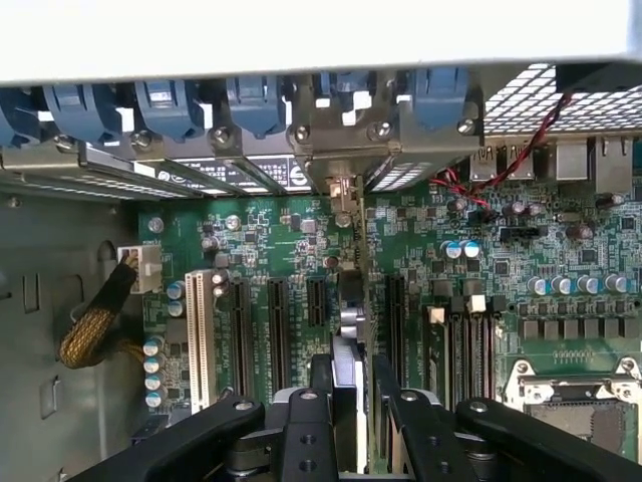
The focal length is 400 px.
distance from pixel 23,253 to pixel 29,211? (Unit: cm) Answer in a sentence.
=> I'd say 1.6 cm.
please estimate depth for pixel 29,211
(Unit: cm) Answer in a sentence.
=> It's about 14.5 cm away.
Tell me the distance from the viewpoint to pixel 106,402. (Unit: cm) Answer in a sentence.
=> It's about 19.0 cm away.
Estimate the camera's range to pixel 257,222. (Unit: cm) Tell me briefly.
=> About 21.0 cm from the camera.
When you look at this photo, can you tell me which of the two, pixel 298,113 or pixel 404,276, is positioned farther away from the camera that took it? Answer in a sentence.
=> The farther one is pixel 404,276.
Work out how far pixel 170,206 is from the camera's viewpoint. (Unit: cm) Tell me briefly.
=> 21.1 cm or so.
